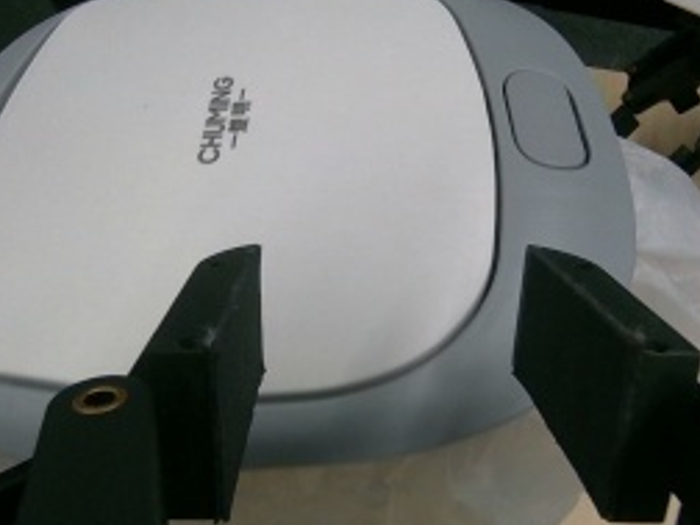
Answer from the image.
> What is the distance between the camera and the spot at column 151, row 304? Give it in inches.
5.7 in
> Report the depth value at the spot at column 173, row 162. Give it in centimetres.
17.1 cm
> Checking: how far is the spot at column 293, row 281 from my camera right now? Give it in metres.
0.144 m
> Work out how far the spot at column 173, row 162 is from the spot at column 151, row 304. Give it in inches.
1.9 in
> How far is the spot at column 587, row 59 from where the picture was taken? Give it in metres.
1.544 m
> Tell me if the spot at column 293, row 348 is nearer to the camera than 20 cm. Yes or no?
yes
